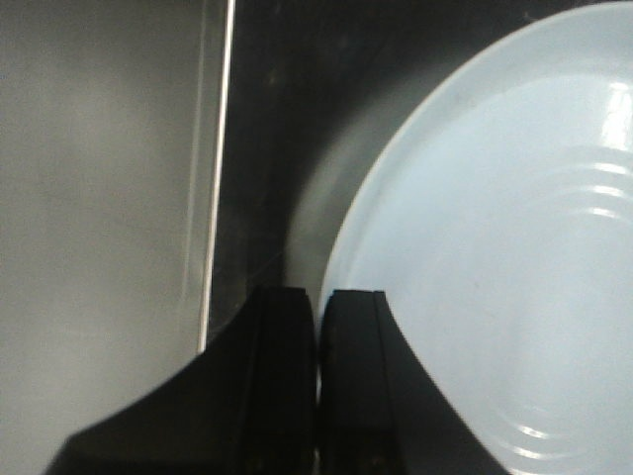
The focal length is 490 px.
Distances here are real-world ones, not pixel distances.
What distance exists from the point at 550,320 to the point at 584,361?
0.062 feet

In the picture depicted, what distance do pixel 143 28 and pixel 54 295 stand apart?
478mm

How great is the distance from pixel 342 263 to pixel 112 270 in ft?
2.60

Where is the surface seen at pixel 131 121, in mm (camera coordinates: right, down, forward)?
(-293, -162, 839)

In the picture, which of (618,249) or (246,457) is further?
(618,249)

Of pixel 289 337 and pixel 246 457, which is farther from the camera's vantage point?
pixel 289 337

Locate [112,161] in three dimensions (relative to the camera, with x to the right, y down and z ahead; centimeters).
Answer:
(-32.7, -9.3, 84.3)

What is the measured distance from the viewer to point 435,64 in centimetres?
15.6

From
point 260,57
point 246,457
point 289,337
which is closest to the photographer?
point 246,457

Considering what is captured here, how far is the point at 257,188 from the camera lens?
0.444ft

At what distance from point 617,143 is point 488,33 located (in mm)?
54

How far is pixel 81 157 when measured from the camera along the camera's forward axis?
843mm

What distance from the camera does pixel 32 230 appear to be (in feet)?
2.76

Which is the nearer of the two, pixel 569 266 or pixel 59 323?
pixel 569 266

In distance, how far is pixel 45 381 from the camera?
85.7cm

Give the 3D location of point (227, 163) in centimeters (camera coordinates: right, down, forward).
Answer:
(-2.0, -1.4, 13.1)

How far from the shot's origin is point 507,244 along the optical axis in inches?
6.07

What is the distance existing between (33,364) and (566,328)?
2.974ft

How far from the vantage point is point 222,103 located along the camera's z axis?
0.426 feet

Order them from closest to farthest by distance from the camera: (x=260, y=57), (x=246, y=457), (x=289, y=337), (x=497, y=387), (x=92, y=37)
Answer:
1. (x=246, y=457)
2. (x=289, y=337)
3. (x=260, y=57)
4. (x=497, y=387)
5. (x=92, y=37)

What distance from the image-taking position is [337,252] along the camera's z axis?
137mm

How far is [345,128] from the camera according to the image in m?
0.15

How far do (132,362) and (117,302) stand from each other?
0.11 m
